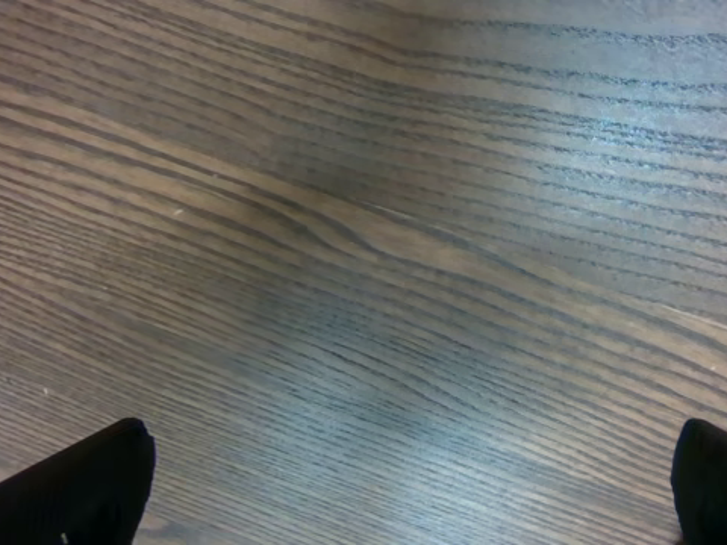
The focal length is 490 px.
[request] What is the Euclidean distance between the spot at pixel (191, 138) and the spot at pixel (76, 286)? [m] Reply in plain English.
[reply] The spot at pixel (191, 138) and the spot at pixel (76, 286) are 0.079 metres apart.
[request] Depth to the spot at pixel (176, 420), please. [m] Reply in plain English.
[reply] The picture puts the spot at pixel (176, 420) at a depth of 0.211 metres.
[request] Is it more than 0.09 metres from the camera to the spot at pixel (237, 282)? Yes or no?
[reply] Yes
